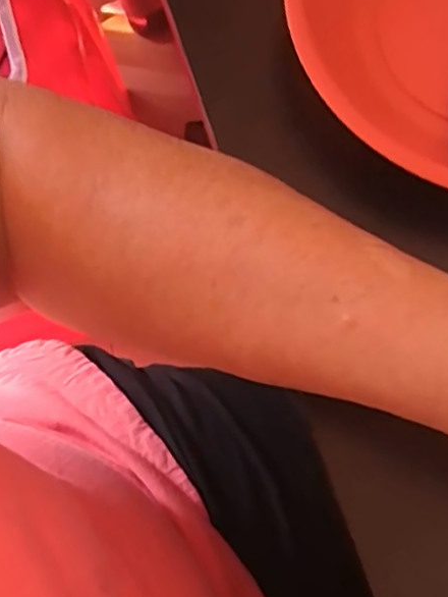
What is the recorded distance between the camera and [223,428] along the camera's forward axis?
0.384 meters

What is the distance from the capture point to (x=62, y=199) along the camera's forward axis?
22.8cm

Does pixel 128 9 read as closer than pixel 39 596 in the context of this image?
No

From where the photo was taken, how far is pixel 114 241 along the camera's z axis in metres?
0.223

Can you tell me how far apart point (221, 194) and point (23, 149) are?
0.073 metres

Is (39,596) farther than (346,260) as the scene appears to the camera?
No

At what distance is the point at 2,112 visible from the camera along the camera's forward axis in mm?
236

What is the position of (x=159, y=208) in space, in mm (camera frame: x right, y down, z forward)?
(-22, -31, 224)

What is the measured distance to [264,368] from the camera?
0.717ft

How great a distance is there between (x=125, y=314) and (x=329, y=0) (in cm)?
17.2

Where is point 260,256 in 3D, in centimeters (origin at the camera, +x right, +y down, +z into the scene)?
(1.2, -1.4, 21.3)

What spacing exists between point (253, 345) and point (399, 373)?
0.050m

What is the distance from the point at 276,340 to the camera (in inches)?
8.31

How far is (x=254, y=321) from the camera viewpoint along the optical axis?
213 millimetres

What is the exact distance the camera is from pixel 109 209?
0.226 metres

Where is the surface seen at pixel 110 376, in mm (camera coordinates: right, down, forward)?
(-71, 49, 400)

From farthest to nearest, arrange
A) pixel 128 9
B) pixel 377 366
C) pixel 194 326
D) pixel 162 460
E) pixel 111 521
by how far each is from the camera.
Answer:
pixel 128 9 > pixel 162 460 > pixel 111 521 > pixel 194 326 > pixel 377 366

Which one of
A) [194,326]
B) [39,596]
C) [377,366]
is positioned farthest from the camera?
[194,326]

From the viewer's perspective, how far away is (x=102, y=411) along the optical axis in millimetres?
382

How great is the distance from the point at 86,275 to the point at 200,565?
0.175m

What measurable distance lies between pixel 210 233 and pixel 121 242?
0.031 metres

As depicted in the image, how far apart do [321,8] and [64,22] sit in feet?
1.532
